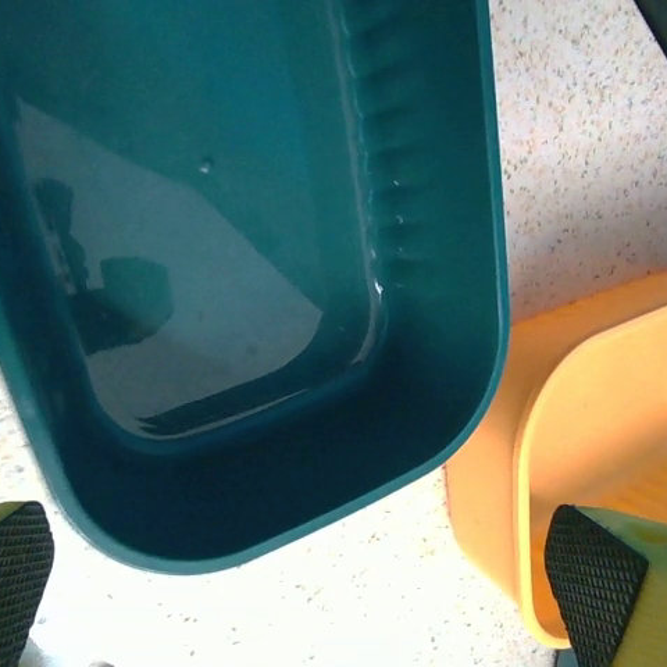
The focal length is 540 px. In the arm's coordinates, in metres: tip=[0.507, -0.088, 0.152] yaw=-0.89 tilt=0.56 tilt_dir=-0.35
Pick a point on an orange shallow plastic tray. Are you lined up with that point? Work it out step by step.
Orange shallow plastic tray: pixel (610, 416)
Spot straight below the gripper: (136, 363)
Gap right in the image ~ 0.297 m
Gap up in the image ~ -0.070 m
Image right, in the arm's axes = (cos(yaw), sin(yaw)) = (cos(-0.89), sin(-0.89)) = (0.629, -0.777)
Image up, in the arm's axes = (-sin(yaw), cos(yaw)) = (0.777, 0.629)
Move = gap right * image right + gap up * image up = 0.297 * (0.629, -0.777) + (-0.070) * (0.777, 0.629) = (0.132, -0.275) m
Goal = tip + move = (0.507, -0.088) + (0.132, -0.275) = (0.639, -0.363) m
Length of the move = sqrt(0.132**2 + (-0.275)**2) = 0.305 m
Lined up (within 0.02 m)? 0.305 >= 0.02, so no
